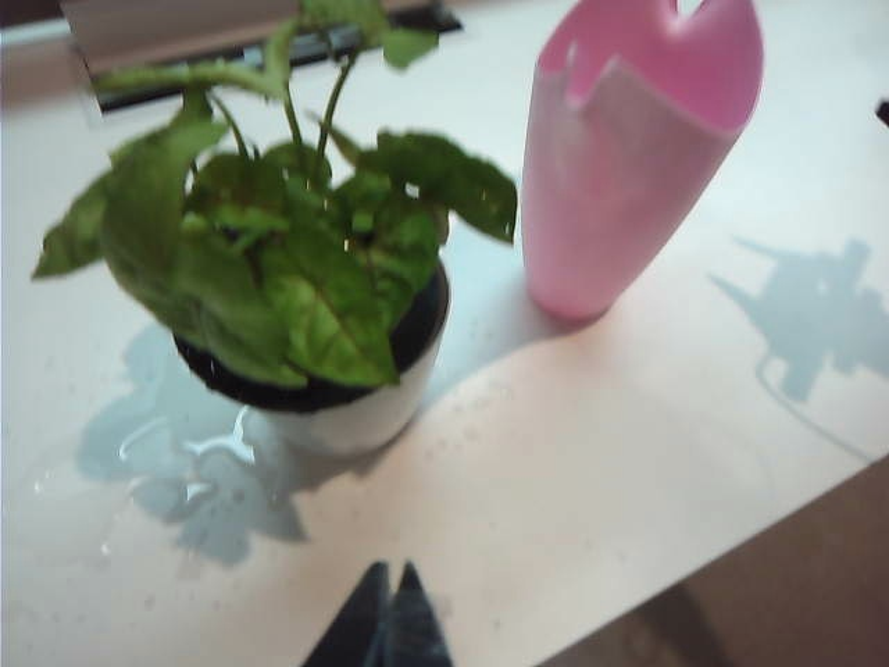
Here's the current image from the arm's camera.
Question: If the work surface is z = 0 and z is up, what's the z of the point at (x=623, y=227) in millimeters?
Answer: roughly 131 millimeters

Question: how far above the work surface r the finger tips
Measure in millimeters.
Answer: roughly 290 millimeters

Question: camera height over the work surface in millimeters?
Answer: roughly 391 millimeters

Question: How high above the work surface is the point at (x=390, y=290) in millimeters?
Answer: roughly 206 millimeters

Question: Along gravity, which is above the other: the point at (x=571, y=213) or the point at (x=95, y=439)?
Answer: the point at (x=571, y=213)

